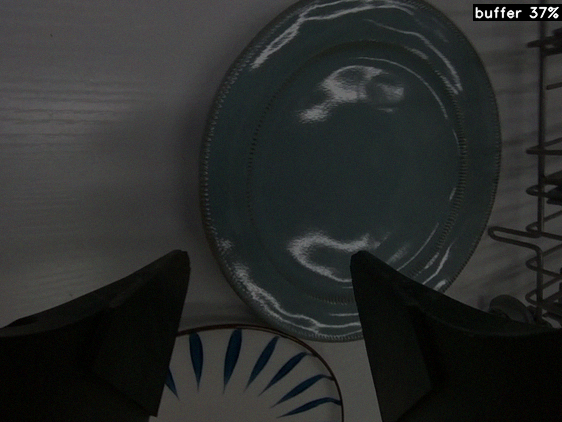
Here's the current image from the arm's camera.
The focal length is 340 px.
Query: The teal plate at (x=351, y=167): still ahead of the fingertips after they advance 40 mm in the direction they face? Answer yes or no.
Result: Yes.
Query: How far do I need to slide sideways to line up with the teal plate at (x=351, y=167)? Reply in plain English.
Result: 50 mm to the right.
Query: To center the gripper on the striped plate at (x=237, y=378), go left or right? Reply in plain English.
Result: left
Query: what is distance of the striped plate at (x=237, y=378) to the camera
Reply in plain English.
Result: That's 222 mm.
